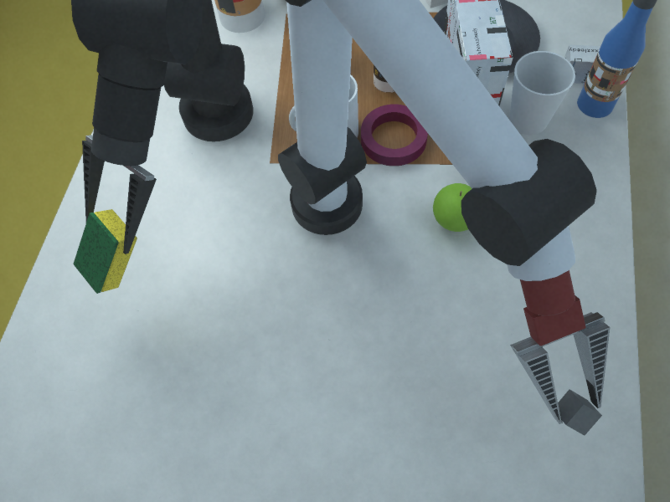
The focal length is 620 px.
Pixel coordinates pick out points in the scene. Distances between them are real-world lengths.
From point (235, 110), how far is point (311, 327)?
402 millimetres

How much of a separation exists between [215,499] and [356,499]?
0.181 m

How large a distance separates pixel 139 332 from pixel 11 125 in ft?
4.917

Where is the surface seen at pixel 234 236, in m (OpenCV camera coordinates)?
(-0.157, -0.023, 0.981)

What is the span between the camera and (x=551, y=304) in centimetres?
62.8

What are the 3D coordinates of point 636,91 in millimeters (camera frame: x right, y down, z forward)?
(665, -352, 1380)

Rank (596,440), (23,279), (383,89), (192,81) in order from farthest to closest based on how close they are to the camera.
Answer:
1. (23,279)
2. (383,89)
3. (192,81)
4. (596,440)

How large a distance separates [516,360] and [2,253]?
62.35 inches

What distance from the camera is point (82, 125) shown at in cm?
205.8

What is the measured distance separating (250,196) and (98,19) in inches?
16.55

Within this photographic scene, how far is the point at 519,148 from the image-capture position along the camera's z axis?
0.570 metres

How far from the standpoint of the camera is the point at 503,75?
858 millimetres

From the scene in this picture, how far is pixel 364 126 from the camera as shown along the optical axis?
1037 mm

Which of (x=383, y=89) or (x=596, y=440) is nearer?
(x=596, y=440)

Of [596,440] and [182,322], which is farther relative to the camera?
[182,322]

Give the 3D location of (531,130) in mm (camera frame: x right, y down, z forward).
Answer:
(323, -199, 1029)

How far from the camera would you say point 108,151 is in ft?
2.317

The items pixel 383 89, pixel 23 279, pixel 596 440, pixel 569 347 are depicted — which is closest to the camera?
pixel 596 440

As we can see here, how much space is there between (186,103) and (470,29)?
1.606 feet

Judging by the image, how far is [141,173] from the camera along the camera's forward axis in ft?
2.339

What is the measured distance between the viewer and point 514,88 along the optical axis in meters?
0.978

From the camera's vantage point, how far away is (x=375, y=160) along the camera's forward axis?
1028 millimetres
